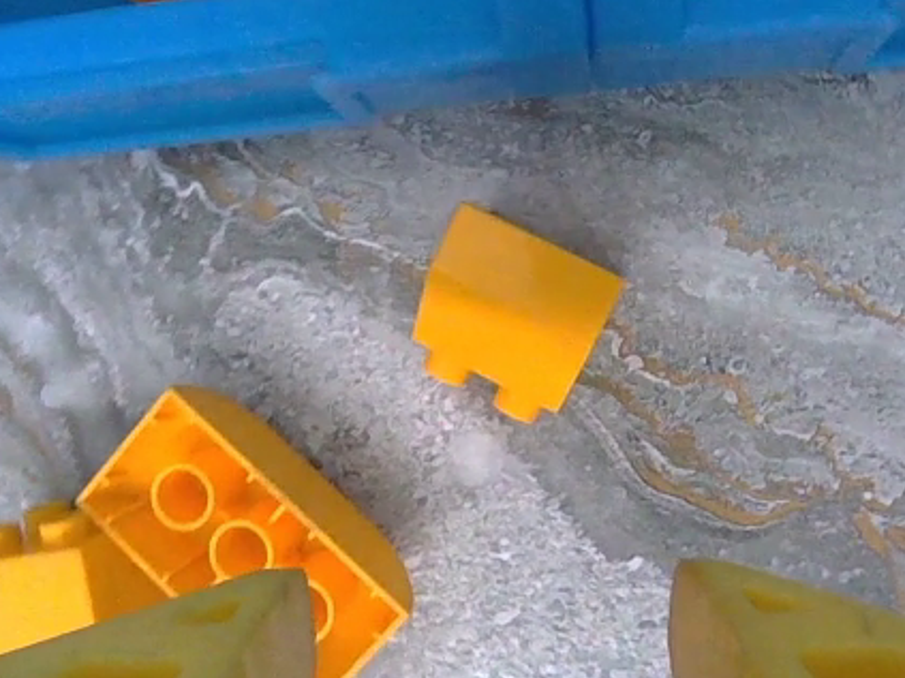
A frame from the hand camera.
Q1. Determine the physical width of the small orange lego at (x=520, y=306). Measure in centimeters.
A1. Approx. 3.2 centimetres.

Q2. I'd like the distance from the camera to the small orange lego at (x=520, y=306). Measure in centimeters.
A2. Approx. 14.5 centimetres.

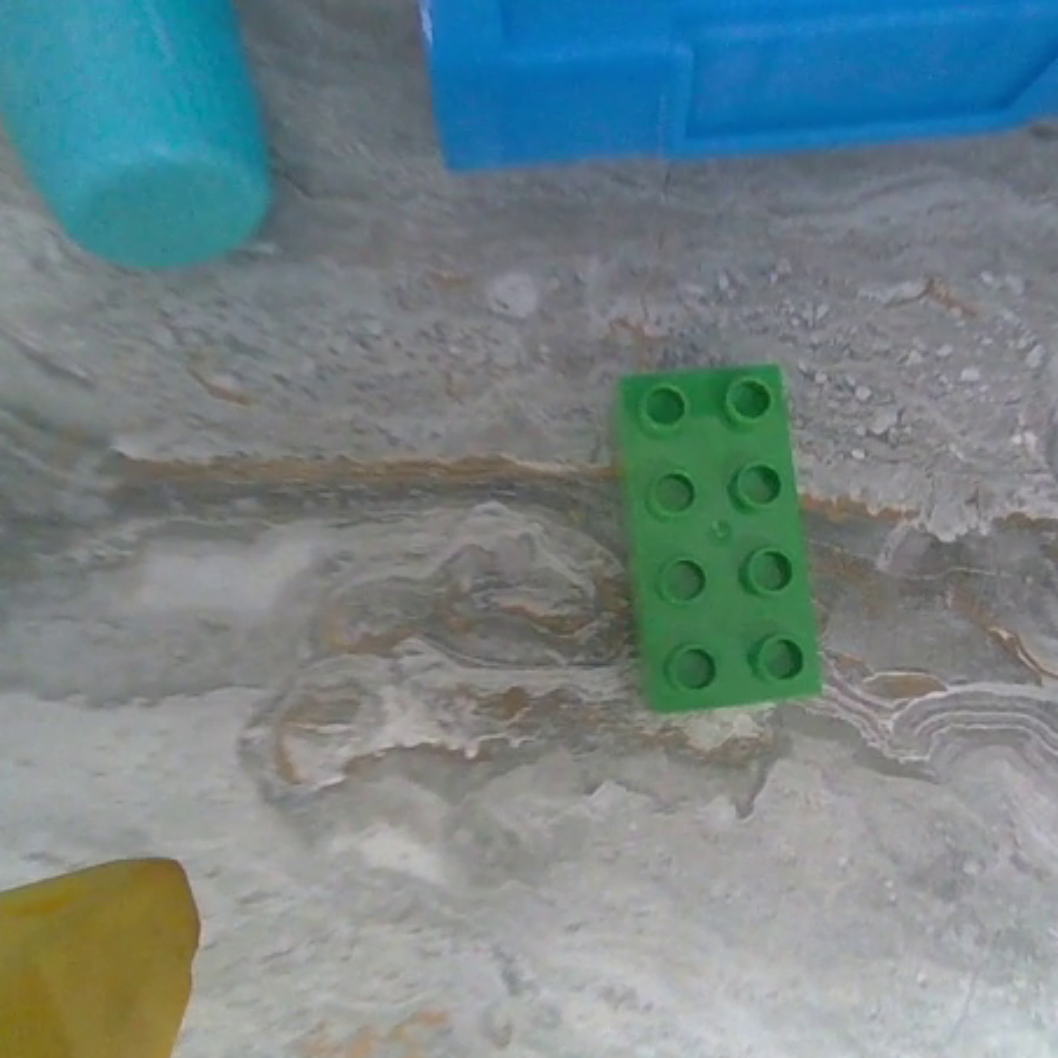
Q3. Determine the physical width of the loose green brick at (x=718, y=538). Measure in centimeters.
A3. Approx. 3.3 centimetres.

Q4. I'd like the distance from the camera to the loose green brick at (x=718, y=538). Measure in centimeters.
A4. Approx. 17.0 centimetres.

